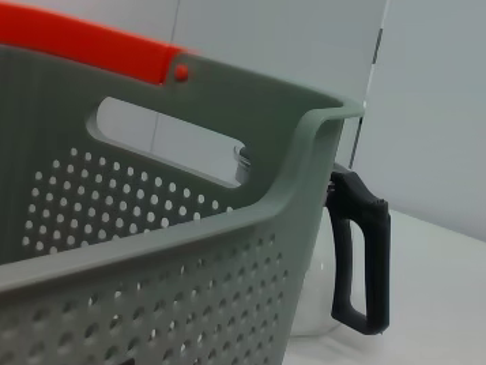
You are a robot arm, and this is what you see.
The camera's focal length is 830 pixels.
Relative to the camera, the black handle sits at a depth of 55.6 cm.
The real-world length of the black handle comes to approximately 10.4 cm.
To grasp the black handle, the gripper must open about 3.9 cm.
